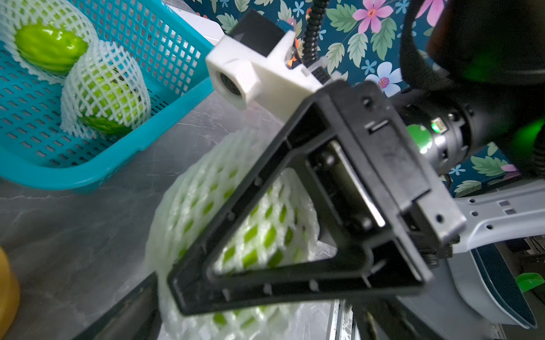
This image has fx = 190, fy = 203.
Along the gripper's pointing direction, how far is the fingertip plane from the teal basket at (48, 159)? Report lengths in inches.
Looks like 4.9 in.
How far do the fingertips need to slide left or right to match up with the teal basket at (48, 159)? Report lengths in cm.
Approximately 23.0 cm to the left.
